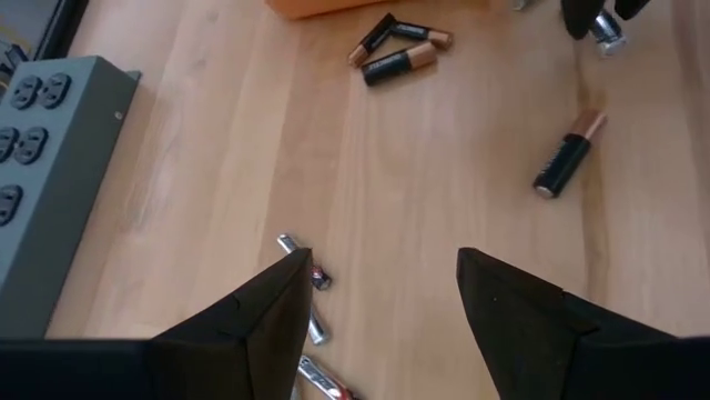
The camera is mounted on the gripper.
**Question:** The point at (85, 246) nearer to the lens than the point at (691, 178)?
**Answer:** no

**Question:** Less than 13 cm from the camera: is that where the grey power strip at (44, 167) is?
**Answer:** no

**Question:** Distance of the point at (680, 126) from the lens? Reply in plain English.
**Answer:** Roughly 17.6 cm from the viewpoint.

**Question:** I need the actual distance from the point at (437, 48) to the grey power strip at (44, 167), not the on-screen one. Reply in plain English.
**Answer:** Best guess: 30.7 cm.

